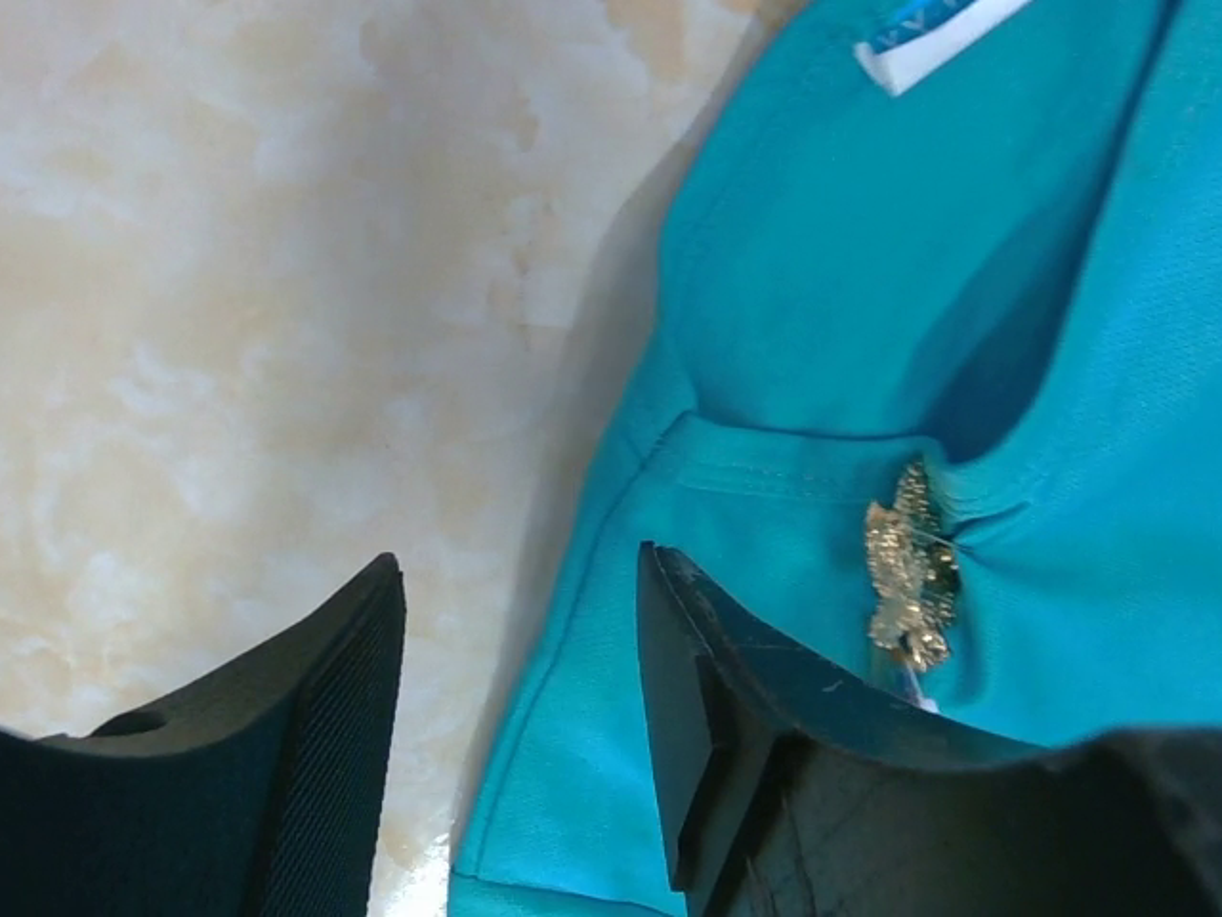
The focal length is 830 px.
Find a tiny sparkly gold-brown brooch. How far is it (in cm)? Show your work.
Pixel: (911, 566)
Edges: (908, 465), (914, 673)
Size in the image = sqrt((914 - 908)^2 + (673 - 465)^2) = 208 px
Real size: about 4.4 cm
Distance = focal length * real size / size in the image = 830 * 4.4 / 208 = 17.6 cm
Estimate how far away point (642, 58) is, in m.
0.15
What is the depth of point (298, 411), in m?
0.17
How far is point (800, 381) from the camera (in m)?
0.17
